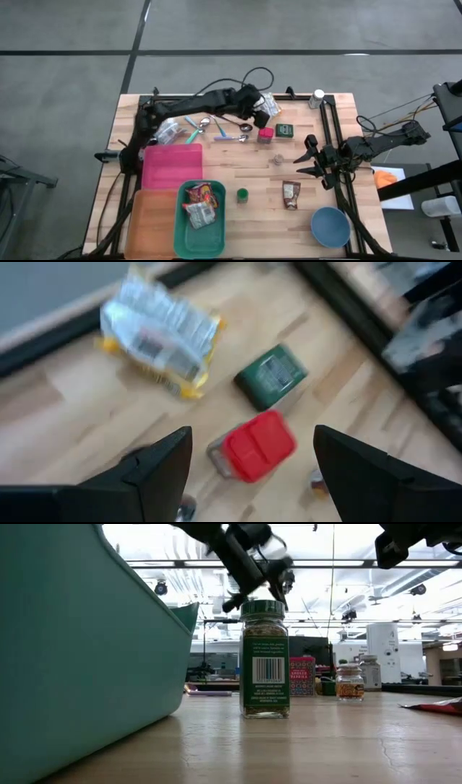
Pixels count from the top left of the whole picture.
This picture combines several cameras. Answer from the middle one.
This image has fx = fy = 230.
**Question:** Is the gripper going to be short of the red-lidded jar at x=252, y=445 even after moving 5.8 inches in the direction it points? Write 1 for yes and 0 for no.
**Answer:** 0

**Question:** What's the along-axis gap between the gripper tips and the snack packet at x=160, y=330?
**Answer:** About 0.165 meters.

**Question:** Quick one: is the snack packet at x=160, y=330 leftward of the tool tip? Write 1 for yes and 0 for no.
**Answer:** 1

